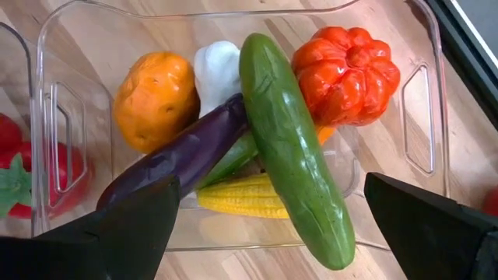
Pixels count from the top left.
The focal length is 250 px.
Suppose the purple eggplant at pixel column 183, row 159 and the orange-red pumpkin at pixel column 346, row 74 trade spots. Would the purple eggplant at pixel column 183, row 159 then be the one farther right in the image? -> yes
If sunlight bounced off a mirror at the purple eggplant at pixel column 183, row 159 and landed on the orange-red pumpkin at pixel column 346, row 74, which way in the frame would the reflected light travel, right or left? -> right
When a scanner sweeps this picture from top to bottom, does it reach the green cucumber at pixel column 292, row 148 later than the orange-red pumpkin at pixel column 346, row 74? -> yes
